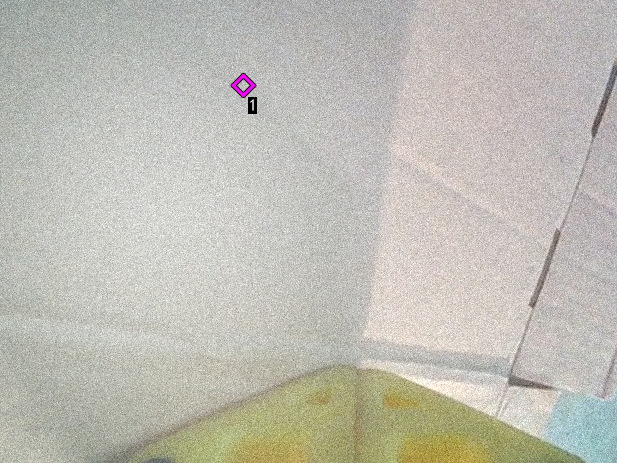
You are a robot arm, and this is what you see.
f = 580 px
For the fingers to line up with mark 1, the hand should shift 15 millimeters left.
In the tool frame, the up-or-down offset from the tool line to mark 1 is 51 millimeters up.
